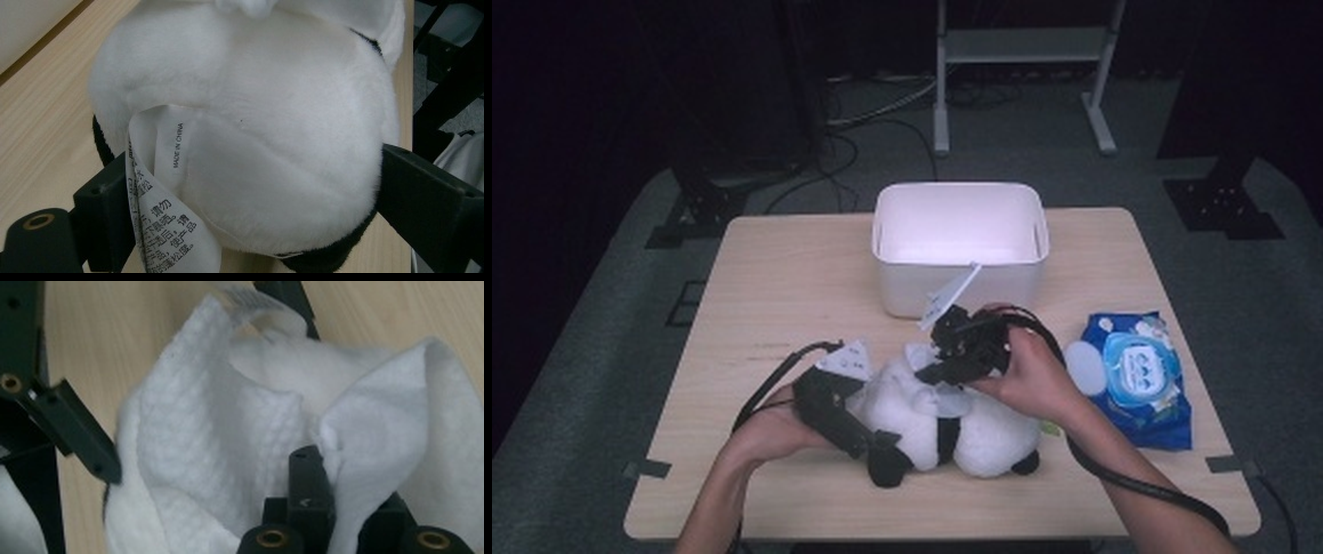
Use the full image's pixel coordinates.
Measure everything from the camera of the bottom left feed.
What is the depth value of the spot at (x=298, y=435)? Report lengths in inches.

4.4

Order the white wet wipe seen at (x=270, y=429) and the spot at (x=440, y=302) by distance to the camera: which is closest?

white wet wipe seen at (x=270, y=429)

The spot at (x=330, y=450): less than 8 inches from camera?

Yes

